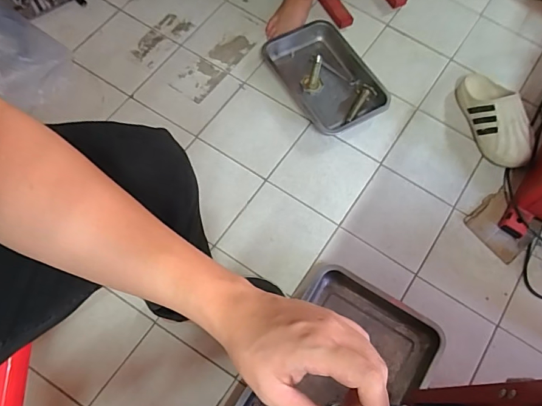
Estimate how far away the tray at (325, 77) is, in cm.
102.1
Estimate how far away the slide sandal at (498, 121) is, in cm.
96.8
